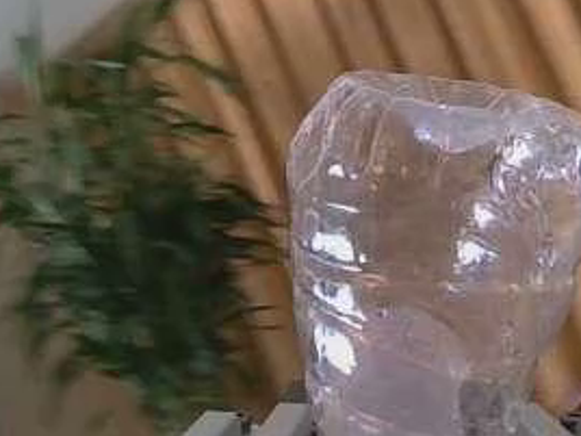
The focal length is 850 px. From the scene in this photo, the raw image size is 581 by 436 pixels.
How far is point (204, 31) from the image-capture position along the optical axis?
2.797 m

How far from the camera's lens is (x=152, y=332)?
6.701 ft

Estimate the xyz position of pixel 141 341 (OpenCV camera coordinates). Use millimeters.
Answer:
(-347, 293, 2053)

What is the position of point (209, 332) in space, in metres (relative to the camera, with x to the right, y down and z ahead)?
(-0.186, 0.269, 2.018)

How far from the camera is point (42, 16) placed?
8.343 ft

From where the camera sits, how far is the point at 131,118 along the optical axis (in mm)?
2182

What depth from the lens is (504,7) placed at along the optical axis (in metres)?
2.178

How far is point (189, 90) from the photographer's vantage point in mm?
2844

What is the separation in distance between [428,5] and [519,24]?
274mm

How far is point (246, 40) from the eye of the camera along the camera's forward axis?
270.1cm

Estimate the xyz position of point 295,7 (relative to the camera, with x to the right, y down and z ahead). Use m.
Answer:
(0.021, -0.639, 2.571)

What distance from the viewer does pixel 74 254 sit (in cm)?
205.6

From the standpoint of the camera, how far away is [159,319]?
6.643ft
